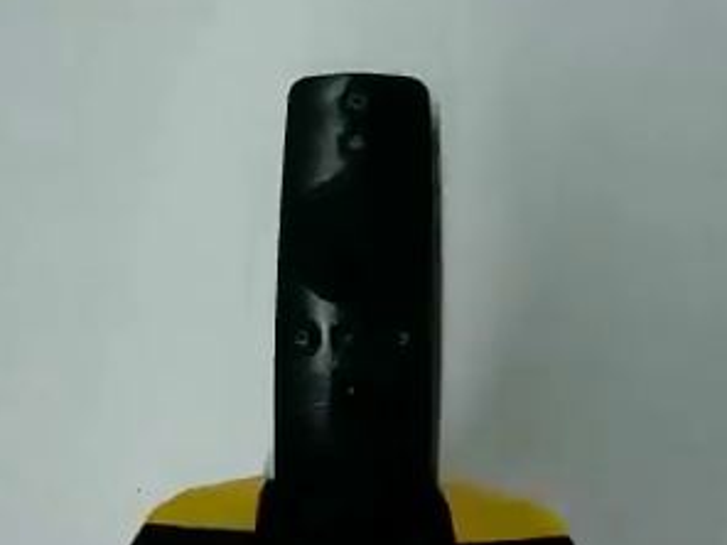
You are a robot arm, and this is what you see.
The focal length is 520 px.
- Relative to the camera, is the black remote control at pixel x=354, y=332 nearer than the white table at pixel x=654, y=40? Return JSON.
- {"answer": true}
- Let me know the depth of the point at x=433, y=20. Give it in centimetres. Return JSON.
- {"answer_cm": 14.5}
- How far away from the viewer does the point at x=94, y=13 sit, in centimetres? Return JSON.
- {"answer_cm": 15.3}
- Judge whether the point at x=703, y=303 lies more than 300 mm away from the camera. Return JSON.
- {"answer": false}
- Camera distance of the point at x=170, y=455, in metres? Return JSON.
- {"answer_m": 0.134}
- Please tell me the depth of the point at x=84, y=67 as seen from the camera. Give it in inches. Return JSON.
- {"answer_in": 5.9}
